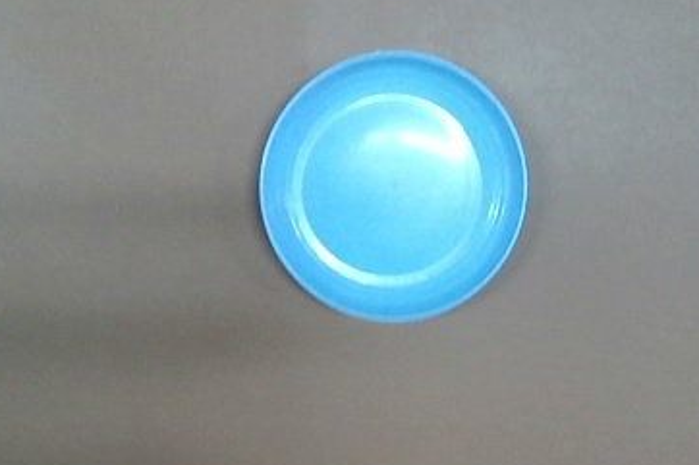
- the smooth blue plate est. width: 19.7 cm
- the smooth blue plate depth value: 56.5 cm
